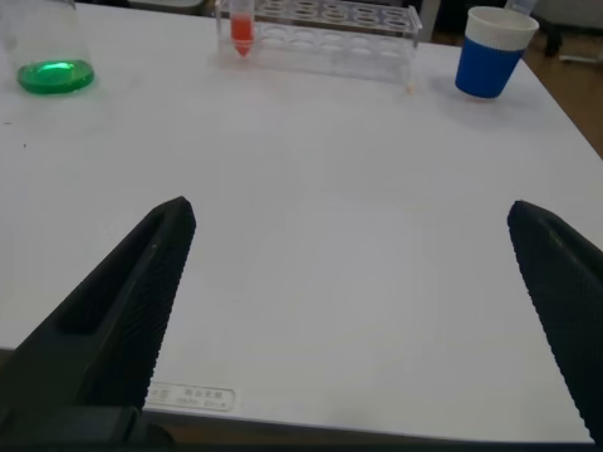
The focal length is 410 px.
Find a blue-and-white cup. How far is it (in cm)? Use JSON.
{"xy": [501, 29], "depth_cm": 43.7}
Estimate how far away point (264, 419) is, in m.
0.21
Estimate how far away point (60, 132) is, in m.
0.37
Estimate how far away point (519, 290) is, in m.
0.29
